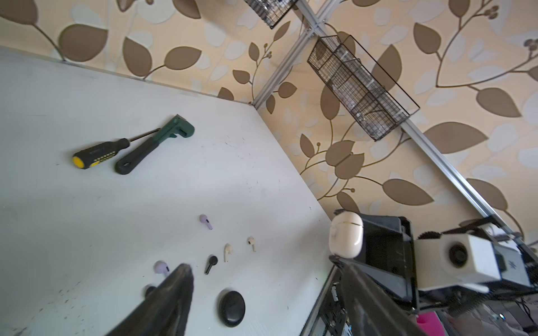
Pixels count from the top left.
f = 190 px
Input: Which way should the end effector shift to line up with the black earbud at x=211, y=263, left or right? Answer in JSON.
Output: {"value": "left"}
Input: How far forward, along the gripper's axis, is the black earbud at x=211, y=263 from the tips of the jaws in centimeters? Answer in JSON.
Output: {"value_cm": 17.7}
